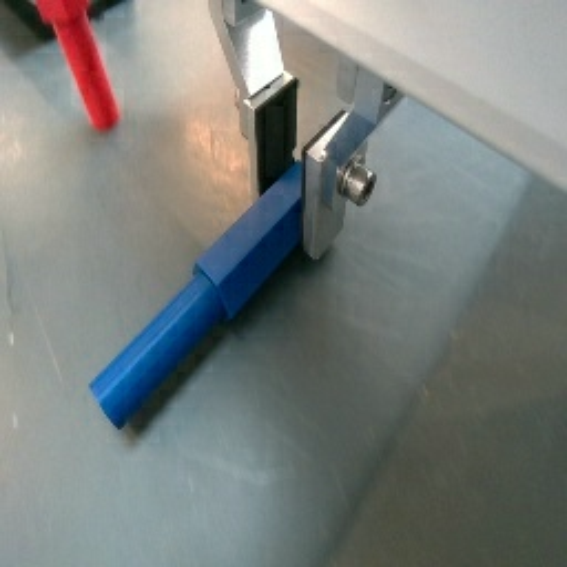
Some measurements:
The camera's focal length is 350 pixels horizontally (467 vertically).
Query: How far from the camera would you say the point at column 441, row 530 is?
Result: About 8.2 centimeters from the camera.
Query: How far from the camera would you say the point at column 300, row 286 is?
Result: About 14.4 centimeters from the camera.
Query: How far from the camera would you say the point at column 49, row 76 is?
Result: About 21.1 centimeters from the camera.
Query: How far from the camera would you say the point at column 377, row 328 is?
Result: About 13.5 centimeters from the camera.
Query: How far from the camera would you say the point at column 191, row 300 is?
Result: About 13.3 centimeters from the camera.
